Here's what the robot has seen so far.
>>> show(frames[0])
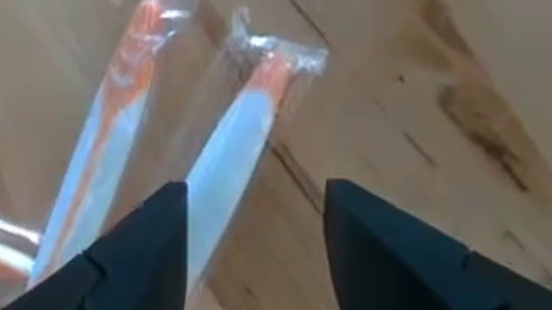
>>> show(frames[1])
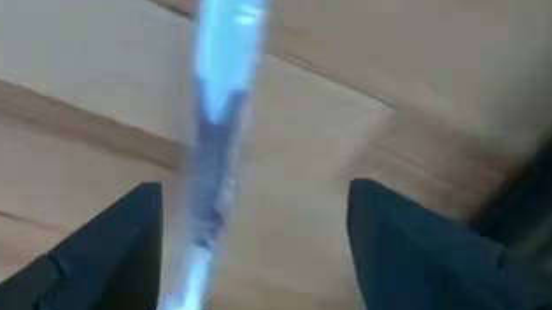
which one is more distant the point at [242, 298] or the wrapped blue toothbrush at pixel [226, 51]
The point at [242, 298].
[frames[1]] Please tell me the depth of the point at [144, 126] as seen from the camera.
Roughly 14.4cm.
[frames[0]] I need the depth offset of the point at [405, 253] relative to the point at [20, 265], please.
Roughly -7.6cm.
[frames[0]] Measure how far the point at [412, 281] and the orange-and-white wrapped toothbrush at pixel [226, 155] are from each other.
Roughly 7.2cm.
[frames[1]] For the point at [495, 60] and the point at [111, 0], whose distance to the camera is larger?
The point at [495, 60].
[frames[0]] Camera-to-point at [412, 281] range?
Roughly 7.3cm.
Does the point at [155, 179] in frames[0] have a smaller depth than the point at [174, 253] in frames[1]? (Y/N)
Y.
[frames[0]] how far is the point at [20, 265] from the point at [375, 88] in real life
Roughly 10.7cm.
